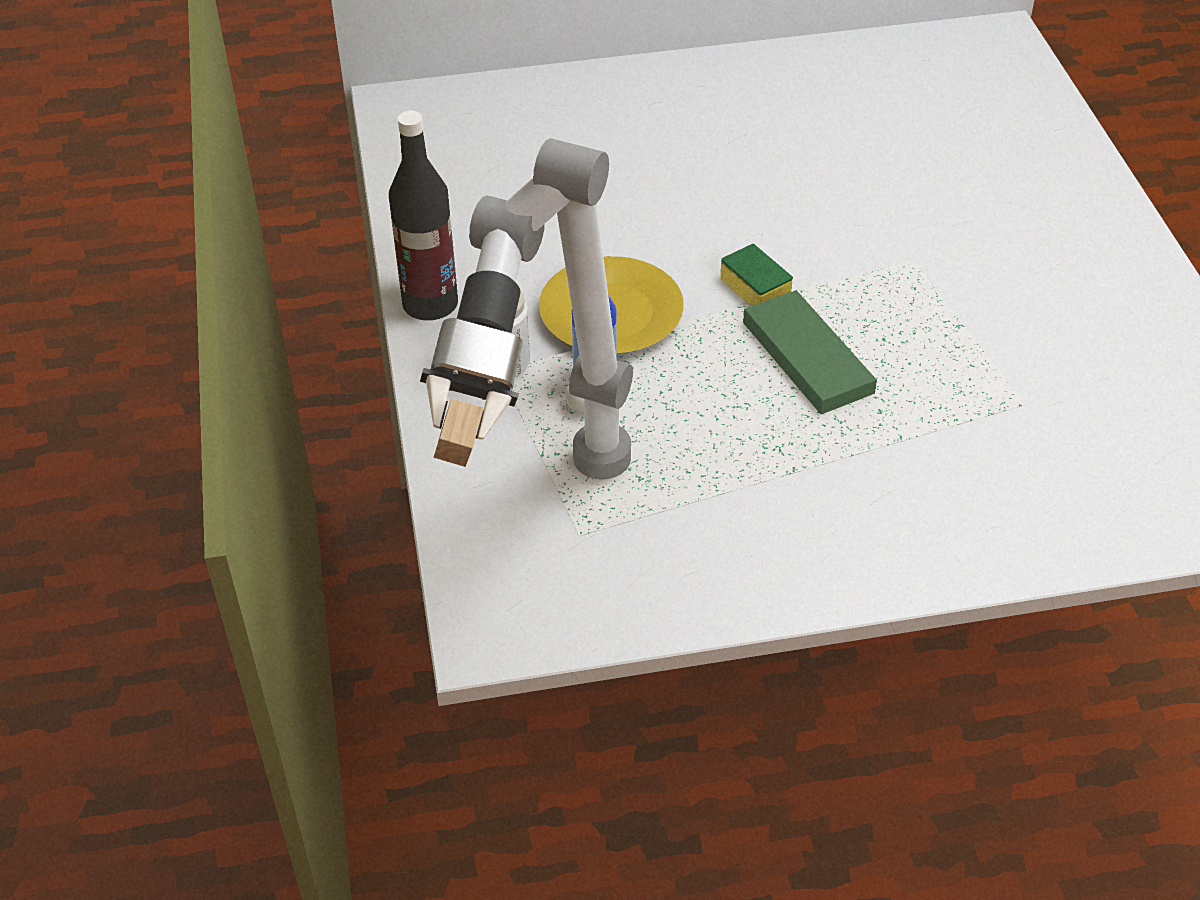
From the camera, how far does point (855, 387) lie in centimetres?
210.5

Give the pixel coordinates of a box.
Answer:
(809, 352)

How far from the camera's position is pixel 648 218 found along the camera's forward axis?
238.0cm

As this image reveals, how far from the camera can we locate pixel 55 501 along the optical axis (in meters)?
3.28

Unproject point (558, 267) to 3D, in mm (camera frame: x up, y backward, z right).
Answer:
(253, -2309, -57)

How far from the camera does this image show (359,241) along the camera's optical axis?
3.81 metres

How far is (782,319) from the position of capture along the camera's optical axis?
2.19 metres

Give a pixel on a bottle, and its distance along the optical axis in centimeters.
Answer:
(422, 228), 212.2 centimeters

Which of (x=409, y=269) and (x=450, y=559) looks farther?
(x=409, y=269)

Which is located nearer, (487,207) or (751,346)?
(487,207)

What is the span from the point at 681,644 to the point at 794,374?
17.44 inches

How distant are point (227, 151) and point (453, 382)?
881mm

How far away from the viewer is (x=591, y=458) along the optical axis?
2013 millimetres

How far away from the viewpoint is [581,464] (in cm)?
202.7

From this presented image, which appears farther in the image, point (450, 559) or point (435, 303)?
point (435, 303)

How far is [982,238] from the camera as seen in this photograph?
2.34 metres

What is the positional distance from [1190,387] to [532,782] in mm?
1290

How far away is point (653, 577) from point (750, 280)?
496 mm

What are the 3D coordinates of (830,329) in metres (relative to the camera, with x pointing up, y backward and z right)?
(0.157, -2.178, 0.301)
